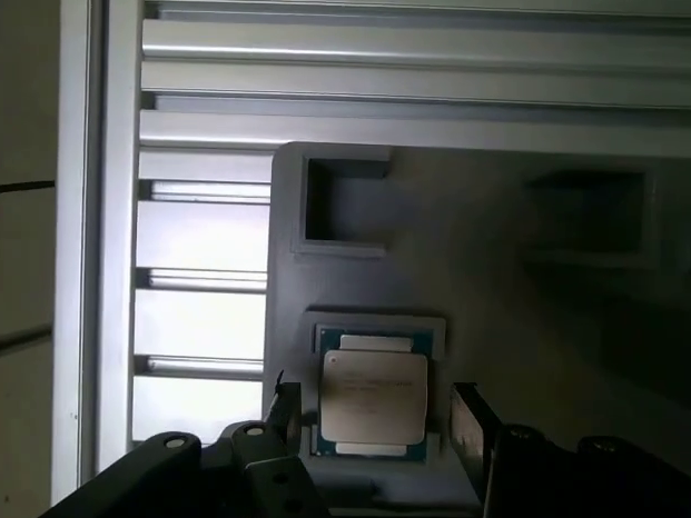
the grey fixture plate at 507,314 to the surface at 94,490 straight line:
16.1 centimetres
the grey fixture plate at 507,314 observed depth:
18.9 centimetres
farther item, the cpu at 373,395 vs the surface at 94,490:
the cpu at 373,395
